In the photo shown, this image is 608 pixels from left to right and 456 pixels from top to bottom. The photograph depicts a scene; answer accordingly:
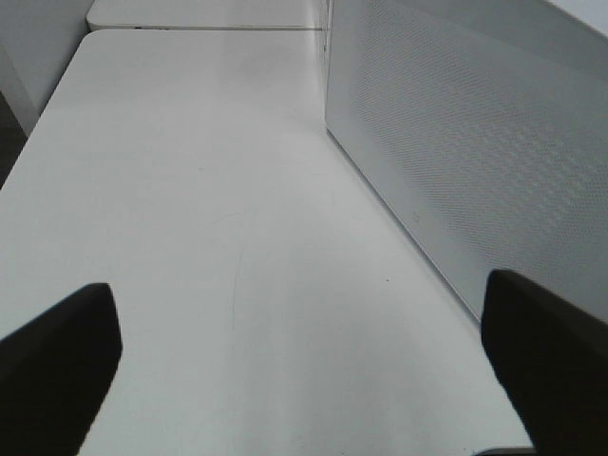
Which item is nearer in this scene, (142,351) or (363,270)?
(142,351)

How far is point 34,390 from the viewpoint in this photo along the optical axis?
0.283 feet

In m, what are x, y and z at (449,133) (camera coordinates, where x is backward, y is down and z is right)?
(-0.338, -0.053, 0.106)

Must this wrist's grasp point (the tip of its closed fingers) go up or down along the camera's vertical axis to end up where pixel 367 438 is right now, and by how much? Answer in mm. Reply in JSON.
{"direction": "down", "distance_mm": 133}

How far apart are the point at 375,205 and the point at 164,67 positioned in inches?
13.78

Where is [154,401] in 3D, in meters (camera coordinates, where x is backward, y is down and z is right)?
(-0.351, 0.144, -0.110)

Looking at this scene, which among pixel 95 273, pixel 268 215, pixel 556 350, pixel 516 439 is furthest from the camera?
pixel 268 215

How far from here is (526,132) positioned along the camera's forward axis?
0.898 ft

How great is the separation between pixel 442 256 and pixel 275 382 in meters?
0.175

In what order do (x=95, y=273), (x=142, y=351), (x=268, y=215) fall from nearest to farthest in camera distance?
(x=142, y=351)
(x=95, y=273)
(x=268, y=215)

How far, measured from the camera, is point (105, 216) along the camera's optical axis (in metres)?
0.463

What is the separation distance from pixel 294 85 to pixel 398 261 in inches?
11.34

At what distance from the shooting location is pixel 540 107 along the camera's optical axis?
0.259m

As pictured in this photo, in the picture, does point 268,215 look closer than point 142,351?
No

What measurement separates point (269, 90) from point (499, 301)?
52.0 centimetres

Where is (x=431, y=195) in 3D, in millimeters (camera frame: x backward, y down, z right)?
(-387, -10, 107)

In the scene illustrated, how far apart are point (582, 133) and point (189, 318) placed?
31.1 cm

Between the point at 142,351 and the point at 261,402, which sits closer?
the point at 261,402

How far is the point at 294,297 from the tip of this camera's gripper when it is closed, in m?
0.290

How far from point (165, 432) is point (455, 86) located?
0.314 metres

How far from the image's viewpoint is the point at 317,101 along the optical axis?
584mm

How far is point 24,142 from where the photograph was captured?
0.587m

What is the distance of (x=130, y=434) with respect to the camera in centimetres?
33.6

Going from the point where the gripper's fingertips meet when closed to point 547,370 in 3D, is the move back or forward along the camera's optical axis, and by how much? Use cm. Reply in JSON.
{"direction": "back", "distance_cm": 2.5}

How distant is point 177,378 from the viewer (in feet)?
1.187

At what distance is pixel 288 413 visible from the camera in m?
0.346

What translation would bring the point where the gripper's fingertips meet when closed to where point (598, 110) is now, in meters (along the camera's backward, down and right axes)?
(-0.107, -0.078, 0.143)
